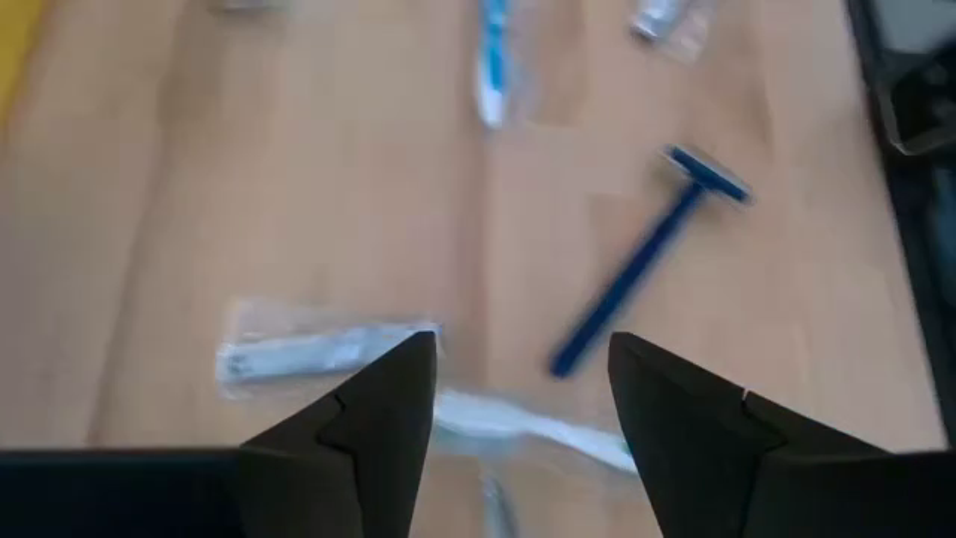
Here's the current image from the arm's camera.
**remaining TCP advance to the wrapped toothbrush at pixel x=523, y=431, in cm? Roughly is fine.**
4

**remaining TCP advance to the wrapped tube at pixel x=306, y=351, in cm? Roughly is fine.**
6

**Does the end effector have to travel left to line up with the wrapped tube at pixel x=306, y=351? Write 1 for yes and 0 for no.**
1

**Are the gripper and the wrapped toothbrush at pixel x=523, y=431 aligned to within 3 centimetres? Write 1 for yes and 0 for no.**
0

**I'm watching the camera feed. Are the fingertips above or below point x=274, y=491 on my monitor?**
above

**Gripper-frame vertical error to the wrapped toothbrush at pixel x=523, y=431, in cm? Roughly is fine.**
5 down

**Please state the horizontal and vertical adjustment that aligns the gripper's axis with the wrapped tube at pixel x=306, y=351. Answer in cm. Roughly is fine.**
7 left, 3 down

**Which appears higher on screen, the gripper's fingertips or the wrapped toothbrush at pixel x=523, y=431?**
the gripper's fingertips

